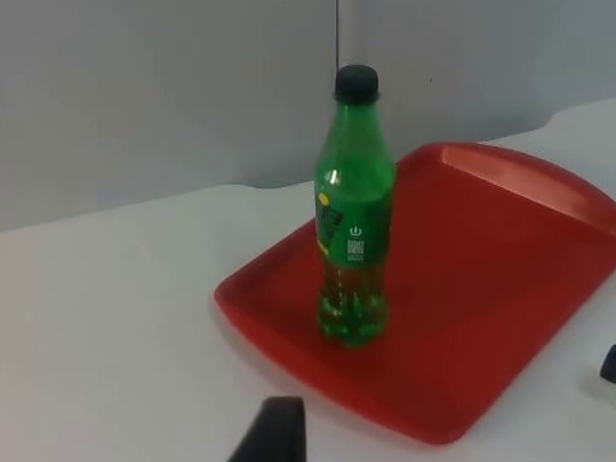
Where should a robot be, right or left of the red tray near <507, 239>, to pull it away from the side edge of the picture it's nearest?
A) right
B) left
B

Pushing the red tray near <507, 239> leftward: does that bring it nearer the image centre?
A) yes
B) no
A

